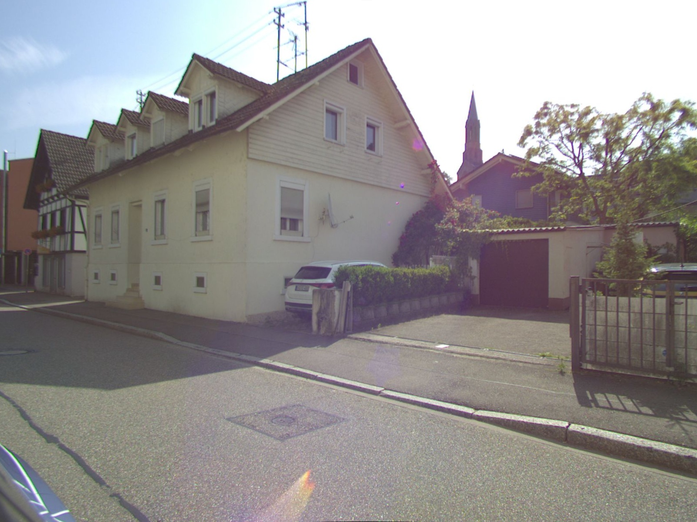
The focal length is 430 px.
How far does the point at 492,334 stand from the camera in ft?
29.3

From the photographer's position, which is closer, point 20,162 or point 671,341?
point 671,341

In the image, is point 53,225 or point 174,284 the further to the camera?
point 53,225

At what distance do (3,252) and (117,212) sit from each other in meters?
33.2

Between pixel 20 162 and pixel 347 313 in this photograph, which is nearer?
pixel 347 313

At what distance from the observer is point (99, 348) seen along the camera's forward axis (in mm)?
9369

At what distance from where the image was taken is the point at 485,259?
1446 centimetres

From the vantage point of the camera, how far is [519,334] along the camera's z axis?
8.97 meters

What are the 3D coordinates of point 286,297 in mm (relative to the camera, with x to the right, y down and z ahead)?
(-1595, 930, 11424)

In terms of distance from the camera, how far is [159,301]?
15.4 m

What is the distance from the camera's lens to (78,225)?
24.1 m

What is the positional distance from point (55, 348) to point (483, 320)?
374 inches

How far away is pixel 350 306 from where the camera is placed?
9602 mm

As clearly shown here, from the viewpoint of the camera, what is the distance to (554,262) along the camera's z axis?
1273 cm

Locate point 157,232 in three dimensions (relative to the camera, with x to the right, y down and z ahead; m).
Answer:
(-6.85, -1.01, 16.02)

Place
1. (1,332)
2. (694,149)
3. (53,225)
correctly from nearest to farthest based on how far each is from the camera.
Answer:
1. (1,332)
2. (694,149)
3. (53,225)

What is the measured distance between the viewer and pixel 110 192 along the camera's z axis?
19.0 m

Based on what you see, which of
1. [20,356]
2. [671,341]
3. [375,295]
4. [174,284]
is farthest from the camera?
[174,284]

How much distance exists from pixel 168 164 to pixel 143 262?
3.77 meters

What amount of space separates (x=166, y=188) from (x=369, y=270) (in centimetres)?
857

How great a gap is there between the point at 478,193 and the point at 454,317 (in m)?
20.6

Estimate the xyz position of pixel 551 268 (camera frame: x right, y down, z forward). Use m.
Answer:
(6.12, 0.22, 12.79)

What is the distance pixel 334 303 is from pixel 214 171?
20.0 ft
